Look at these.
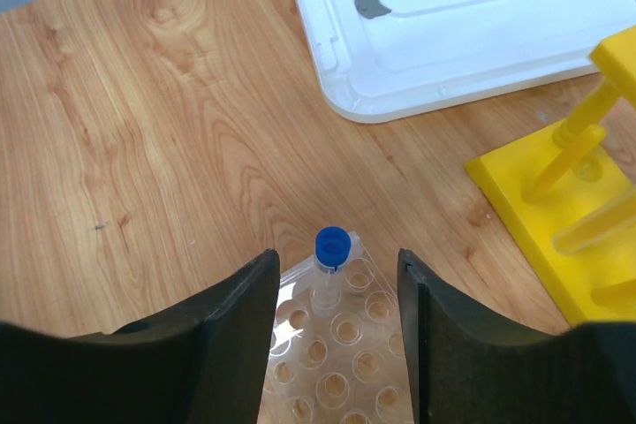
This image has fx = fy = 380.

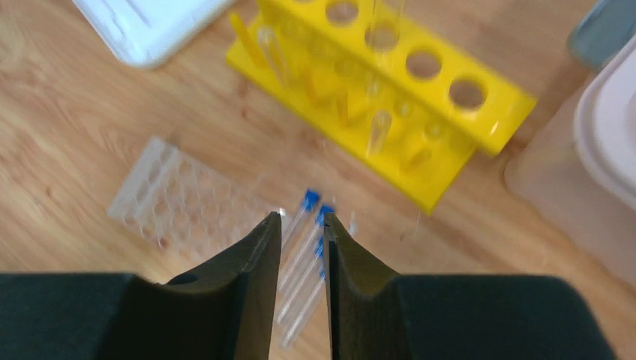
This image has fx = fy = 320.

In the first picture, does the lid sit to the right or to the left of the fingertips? right
